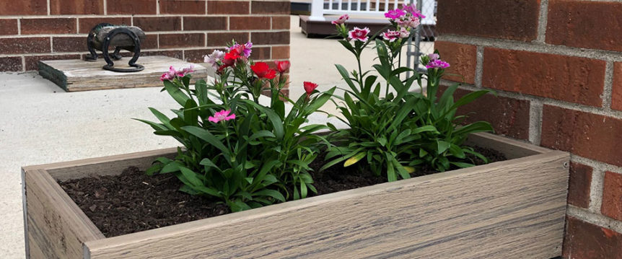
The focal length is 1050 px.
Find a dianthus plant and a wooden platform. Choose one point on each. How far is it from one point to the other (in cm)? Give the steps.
Dianthus plant: at (240, 131), depth ≈ 146.2 cm
Wooden platform: at (111, 78), depth ≈ 274.2 cm
Offset in the image plane ≈ 44.5 cm
Depth offset = 274.2 − 146.2 = 128.0 cm
Straight-line distance = √(offset in the image plane² + depth offset²) = √(44.5² + 128.0²) = 135.5 cm
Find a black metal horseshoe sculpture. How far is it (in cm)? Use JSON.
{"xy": [119, 42], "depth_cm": 288.0}
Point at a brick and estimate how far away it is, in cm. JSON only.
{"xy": [544, 75], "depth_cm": 167.0}
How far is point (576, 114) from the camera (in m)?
1.63
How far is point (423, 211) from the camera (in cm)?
146.8
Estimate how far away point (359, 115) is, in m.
1.64
